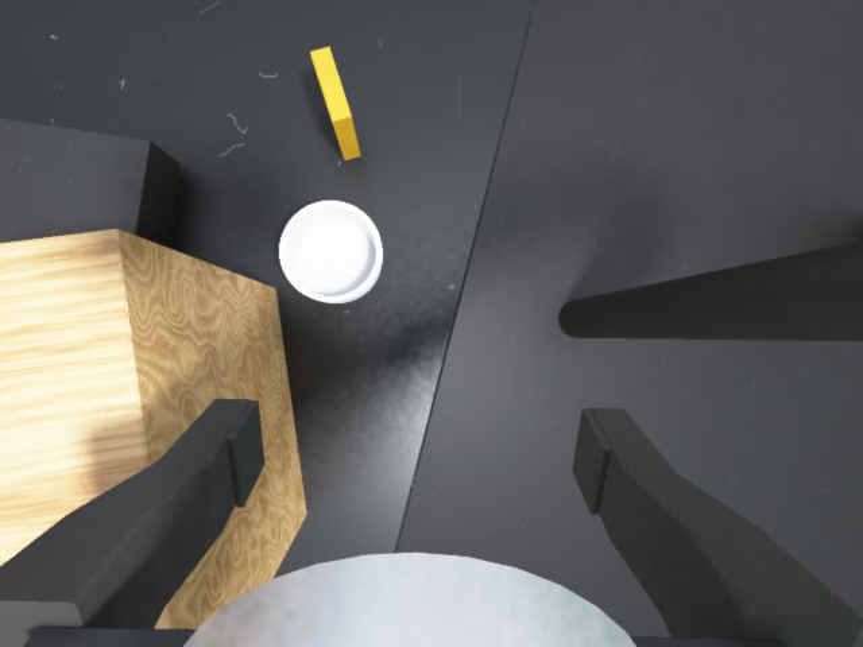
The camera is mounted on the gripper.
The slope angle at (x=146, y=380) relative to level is 90°.
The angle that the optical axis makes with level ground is 86°.
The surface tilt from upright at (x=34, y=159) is 90°.
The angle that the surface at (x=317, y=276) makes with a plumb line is 90°.
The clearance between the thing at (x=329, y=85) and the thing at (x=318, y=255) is 1.5 in.
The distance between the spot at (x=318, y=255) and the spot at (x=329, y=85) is 4.0 in.
